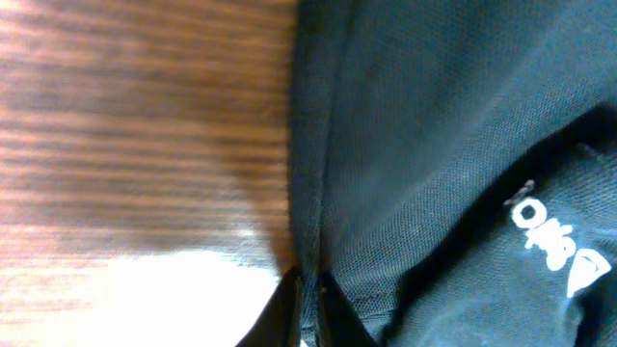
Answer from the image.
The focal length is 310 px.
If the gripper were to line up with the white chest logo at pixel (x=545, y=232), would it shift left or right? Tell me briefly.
Right, as far as I can tell.

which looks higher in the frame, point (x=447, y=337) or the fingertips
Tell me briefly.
In the frame, the fingertips appear higher than point (x=447, y=337).

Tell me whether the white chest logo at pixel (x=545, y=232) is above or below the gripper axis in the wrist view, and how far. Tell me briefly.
About 0.7 inches up.

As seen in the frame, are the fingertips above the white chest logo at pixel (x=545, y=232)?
No.

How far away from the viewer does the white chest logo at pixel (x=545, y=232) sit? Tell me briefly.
3.5 inches from the camera.

